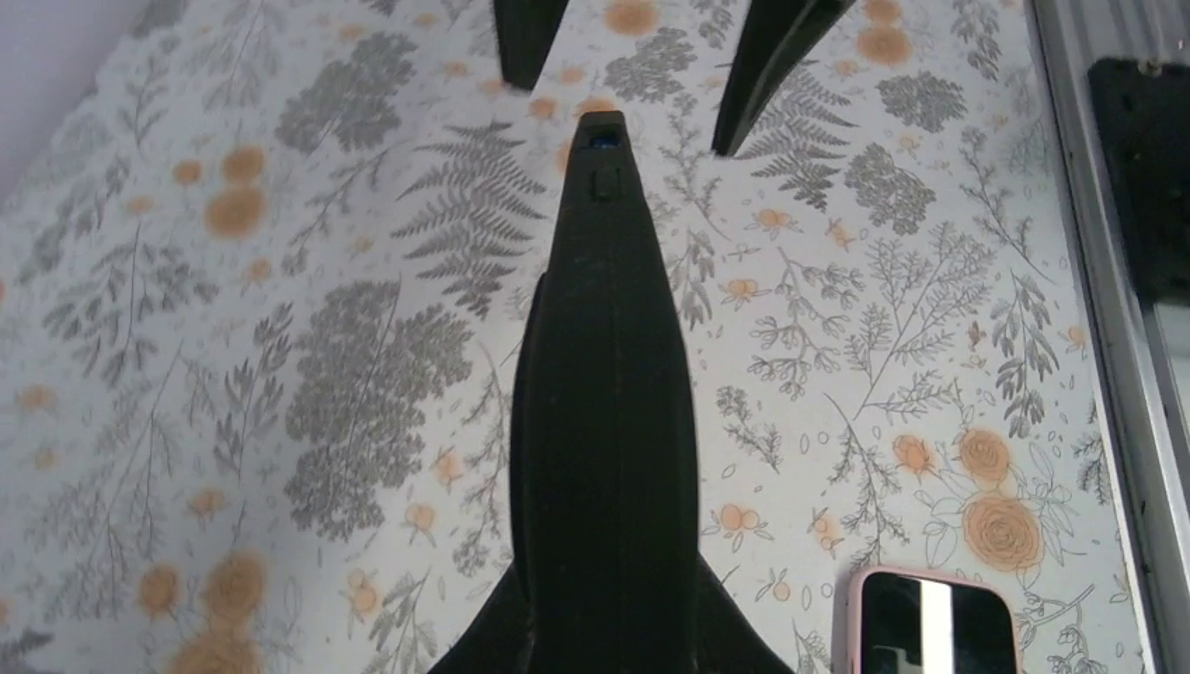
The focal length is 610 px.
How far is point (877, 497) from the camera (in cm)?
32.2
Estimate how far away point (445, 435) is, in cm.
33.9
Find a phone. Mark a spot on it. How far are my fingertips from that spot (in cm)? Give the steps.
Where the fingertips would meet: pixel (609, 555), depth ≈ 9.5 cm
Phone: pixel (931, 621), depth ≈ 28.6 cm
Ahead = object depth − fingertip depth = 28.6 − 9.5 = 19.1 cm
Right of the fingertips ≈ 15.7 cm
Down from the fingertips ≈ 10.1 cm
Distance = √(ahead² + right² + down²) = √(19.1² + 15.7² + 10.1²) = 26.7 cm
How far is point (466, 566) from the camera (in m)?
0.310
